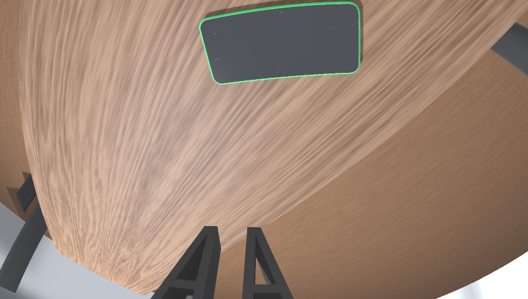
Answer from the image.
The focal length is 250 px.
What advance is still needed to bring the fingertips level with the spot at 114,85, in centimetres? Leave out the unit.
22.7
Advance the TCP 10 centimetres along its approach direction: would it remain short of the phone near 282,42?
yes
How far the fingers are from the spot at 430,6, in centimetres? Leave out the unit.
26.4
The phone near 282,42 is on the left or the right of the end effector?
right
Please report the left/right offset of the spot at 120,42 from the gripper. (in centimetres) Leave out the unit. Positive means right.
-15.5
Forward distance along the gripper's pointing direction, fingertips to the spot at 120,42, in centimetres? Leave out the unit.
21.1
